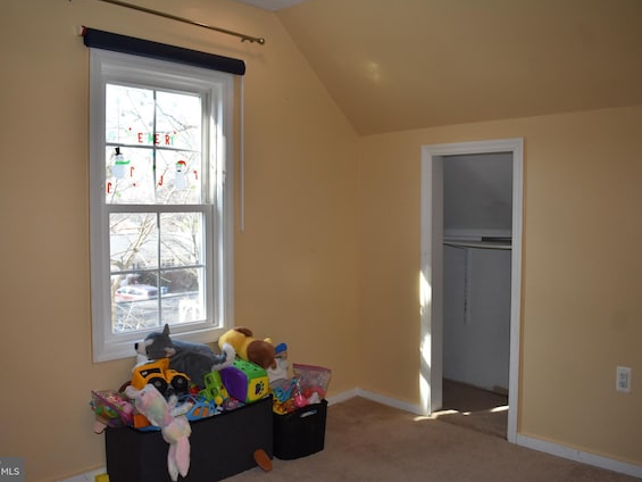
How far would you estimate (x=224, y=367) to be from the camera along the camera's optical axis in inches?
120

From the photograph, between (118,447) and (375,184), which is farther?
(375,184)

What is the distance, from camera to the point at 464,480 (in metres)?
3.04

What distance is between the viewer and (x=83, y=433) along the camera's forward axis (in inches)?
112

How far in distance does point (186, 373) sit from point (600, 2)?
8.36 ft

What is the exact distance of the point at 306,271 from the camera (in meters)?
3.95

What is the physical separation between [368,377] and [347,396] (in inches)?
7.9

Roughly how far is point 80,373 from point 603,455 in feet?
8.84

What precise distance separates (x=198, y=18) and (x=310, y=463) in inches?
96.8

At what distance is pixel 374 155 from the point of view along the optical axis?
13.8ft

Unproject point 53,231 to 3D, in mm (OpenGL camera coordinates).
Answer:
(-1222, 44, -2730)

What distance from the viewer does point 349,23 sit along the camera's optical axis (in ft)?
11.1

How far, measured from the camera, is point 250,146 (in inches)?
140

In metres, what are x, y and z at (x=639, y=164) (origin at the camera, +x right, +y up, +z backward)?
(1.60, 0.39, -3.06)

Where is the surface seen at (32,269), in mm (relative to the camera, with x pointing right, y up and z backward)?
(-1292, -130, -2670)

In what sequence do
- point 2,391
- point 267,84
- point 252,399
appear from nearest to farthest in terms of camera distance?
point 2,391 → point 252,399 → point 267,84

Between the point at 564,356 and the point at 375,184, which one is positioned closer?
the point at 564,356

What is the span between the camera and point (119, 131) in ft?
9.92

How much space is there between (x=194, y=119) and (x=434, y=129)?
1.52 m

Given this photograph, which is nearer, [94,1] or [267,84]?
[94,1]

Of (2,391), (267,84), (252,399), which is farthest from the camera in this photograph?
(267,84)

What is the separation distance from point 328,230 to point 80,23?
2.01 m

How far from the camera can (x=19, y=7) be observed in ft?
8.50
